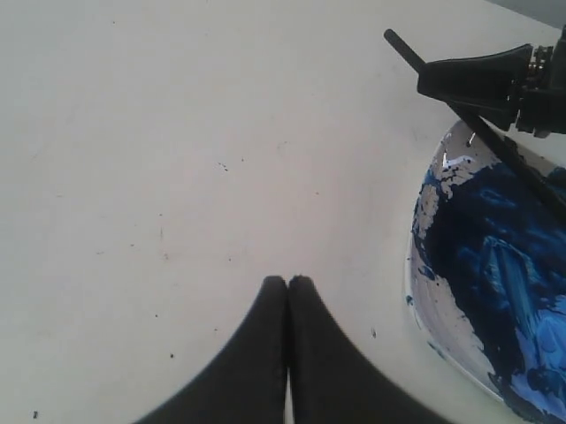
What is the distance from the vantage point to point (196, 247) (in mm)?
263

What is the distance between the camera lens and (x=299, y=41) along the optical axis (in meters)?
0.43

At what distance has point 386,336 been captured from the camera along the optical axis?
0.26 metres

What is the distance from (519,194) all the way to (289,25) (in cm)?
26.9

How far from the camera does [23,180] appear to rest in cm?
26.0

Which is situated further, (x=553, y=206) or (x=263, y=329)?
(x=553, y=206)

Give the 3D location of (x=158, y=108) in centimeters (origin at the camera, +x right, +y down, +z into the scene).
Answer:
(-9.2, -6.2, 32.5)

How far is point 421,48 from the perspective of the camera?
1.600 ft

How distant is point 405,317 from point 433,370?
33 mm

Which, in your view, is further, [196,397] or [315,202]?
[315,202]

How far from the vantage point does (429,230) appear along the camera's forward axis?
305 mm

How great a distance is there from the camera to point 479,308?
277 mm

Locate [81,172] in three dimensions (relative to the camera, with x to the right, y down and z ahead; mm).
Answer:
(-125, -12, 273)

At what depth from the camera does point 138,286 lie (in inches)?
9.43

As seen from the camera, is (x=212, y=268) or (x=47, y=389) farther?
(x=212, y=268)

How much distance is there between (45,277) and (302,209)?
0.521 ft

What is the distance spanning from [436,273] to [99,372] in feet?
0.67

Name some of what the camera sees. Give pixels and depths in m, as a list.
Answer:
- dish (439, 309): 0.262 m
